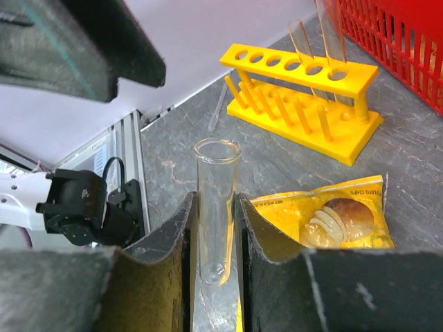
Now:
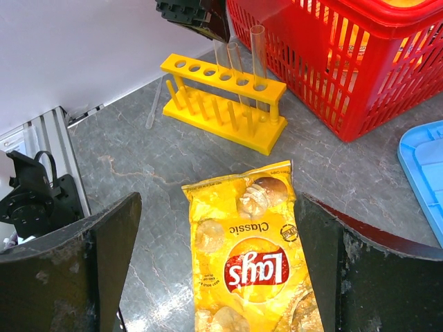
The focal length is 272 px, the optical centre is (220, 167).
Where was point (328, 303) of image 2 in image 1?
on the gripper
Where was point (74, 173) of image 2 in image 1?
[140, 178]
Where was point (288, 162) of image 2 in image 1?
[379, 178]
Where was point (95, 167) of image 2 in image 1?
[159, 173]
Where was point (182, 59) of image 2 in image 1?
[244, 49]
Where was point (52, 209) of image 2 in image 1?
[105, 220]
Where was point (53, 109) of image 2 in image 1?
[131, 113]
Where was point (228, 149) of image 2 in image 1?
[298, 155]
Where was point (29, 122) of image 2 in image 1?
[112, 126]
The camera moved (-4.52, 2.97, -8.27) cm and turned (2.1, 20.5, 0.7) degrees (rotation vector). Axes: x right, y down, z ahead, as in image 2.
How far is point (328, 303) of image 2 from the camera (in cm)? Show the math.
Match in image 1: it moves with the camera, so can't triangulate
Depth by eye ≈ 10.6 cm
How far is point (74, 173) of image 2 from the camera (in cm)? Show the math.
Match in image 1: (140, 178)
Lens distortion: small
With the camera's turn undone = (140, 178) rotated by (-2.1, -20.5, -0.7) degrees = (16, 193)
Parallax in x = 16 − 74 = -58 px
Pixels from centre = 16 − 220 = -204 px
Depth = (focal length × move right − pixels from centre × move ahead) ÷ parallax = (272 × (-4.52) − (-204) × (-8.27)) ÷ (-58) = (-1229.44 − 1687.08) ÷ (-58) = -2916.52 ÷ (-58) = 50.3 cm
